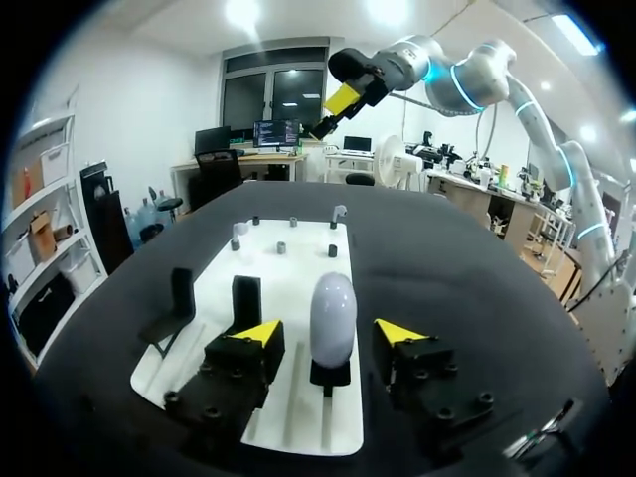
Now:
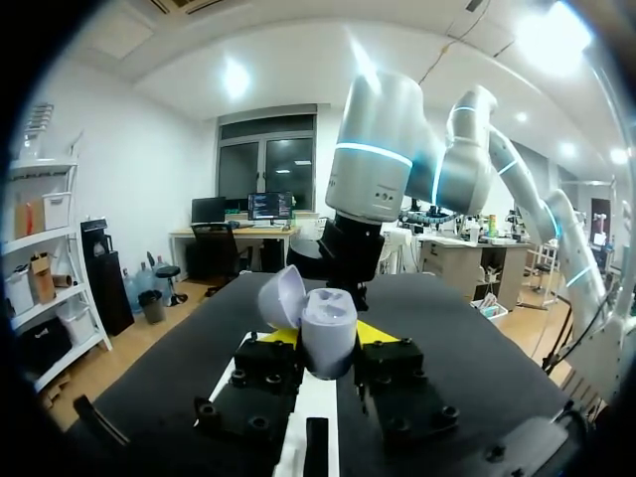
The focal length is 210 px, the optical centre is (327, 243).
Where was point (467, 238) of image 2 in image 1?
[477, 182]
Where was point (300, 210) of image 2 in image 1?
[307, 138]
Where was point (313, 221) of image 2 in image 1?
[320, 149]
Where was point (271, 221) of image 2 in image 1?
[277, 148]
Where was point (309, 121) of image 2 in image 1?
[320, 53]
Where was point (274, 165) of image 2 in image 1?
[282, 96]
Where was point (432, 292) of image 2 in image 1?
[445, 209]
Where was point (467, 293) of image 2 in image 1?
hidden
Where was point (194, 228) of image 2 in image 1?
[197, 157]
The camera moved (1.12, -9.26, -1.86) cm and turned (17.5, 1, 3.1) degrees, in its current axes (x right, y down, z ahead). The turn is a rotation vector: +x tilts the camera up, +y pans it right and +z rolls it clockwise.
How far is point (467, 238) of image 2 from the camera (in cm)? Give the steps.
Match in image 1: (477, 182)
Lens distortion: too large to triangulate
Depth: about 151.9 cm
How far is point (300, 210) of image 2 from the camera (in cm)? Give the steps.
Match in image 1: (307, 138)
Lens distortion: too large to triangulate
Depth: about 302.7 cm
